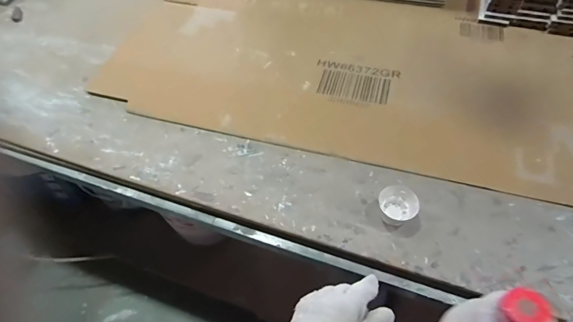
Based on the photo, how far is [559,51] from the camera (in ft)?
2.68

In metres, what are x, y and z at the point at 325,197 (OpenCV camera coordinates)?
(0.071, 0.067, 0.640)

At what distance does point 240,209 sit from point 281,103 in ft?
0.84

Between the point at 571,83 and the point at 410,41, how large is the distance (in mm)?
353

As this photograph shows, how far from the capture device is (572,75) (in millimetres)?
776

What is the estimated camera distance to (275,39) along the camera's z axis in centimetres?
88.8

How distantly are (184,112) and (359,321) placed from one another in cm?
58.6

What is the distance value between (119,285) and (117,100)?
2.694ft

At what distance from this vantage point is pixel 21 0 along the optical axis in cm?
103.9

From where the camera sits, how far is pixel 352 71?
0.81 meters

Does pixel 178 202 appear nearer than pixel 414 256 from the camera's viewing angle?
No

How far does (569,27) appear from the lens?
84.4 centimetres

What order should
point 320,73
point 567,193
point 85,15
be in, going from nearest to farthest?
point 567,193
point 320,73
point 85,15

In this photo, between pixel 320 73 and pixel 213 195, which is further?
pixel 320 73

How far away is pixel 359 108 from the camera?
744 mm

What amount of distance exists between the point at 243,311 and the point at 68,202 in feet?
2.45

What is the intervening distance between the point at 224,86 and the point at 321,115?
23.6 centimetres

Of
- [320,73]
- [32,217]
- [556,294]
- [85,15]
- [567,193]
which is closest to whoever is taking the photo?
[556,294]

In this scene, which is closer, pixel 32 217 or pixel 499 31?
pixel 499 31

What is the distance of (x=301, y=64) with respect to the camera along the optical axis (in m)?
0.83

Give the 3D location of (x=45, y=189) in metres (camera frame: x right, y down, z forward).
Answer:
(-0.873, 0.103, 1.269)

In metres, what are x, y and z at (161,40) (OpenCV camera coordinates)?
(-0.324, -0.314, 0.909)

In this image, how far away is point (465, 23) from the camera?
35.41 inches
